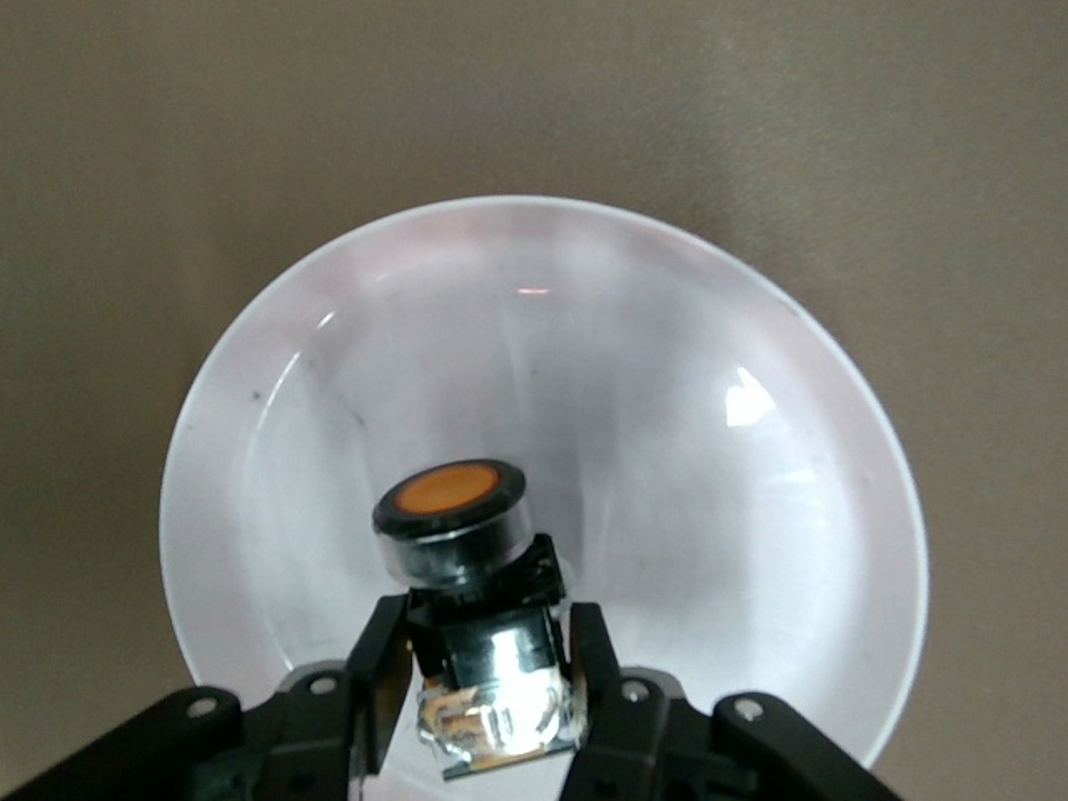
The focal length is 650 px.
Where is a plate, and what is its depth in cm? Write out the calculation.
Position in the image: (721, 491)
Edges: (176, 430), (917, 500)
Span in pixels = sqrt((917 - 176)^2 + (500 - 430)^2) = 744 px
Real span: about 17.5 cm
Distance = focal length * real span / span in pixels = 650 * 17.5 / 744 = 15.3 cm
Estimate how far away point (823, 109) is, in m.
0.142
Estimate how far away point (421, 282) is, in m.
0.154
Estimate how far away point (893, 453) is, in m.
0.138
